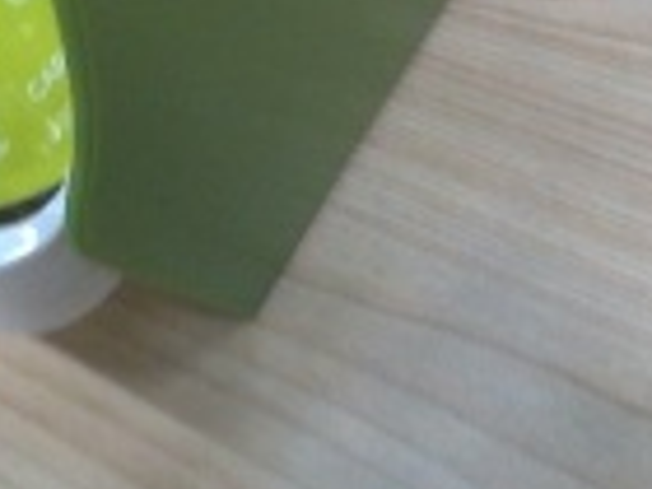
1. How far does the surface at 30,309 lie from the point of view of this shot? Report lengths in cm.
About 12.9 centimetres.
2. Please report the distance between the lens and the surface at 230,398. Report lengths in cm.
Somewhere near 17.8 centimetres.
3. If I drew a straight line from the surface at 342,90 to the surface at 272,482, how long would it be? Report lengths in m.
Straight line: 0.070 metres.
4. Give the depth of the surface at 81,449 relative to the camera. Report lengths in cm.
Close to 17.3 centimetres.
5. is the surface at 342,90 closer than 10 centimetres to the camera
no
